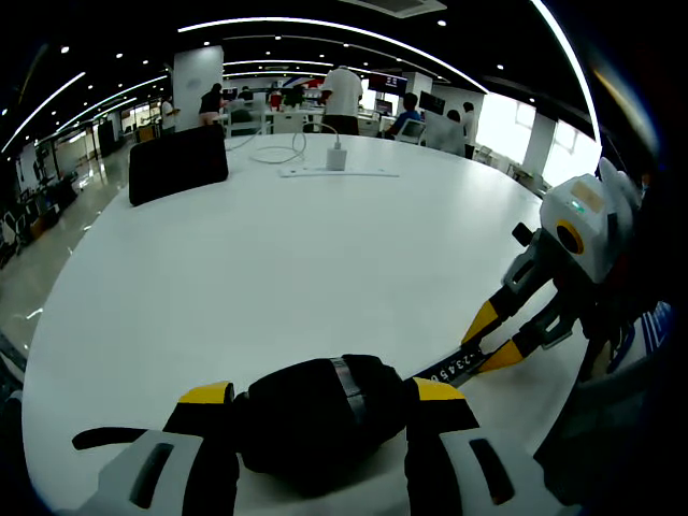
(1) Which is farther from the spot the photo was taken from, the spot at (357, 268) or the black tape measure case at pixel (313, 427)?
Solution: The spot at (357, 268)
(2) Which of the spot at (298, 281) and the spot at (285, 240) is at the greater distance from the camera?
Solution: The spot at (285, 240)
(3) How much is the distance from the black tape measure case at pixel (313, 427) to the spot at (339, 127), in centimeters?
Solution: 272.4 centimeters
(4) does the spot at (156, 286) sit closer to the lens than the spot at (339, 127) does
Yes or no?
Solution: Yes
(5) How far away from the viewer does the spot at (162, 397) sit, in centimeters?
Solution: 12.1 centimeters
